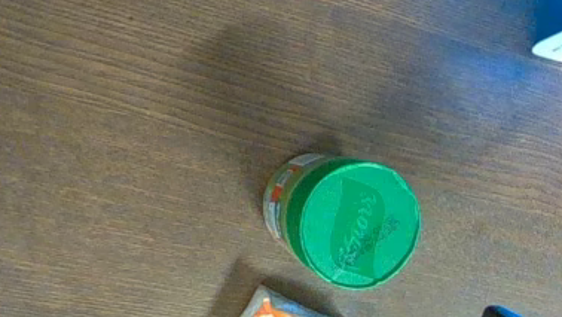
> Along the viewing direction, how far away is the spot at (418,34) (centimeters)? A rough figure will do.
About 34 centimetres
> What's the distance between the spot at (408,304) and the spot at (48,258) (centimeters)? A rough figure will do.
About 25 centimetres
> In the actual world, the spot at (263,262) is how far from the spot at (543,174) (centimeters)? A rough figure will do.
About 22 centimetres
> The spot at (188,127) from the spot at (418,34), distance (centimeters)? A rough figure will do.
About 17 centimetres
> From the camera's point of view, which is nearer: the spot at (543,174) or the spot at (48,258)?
The spot at (48,258)
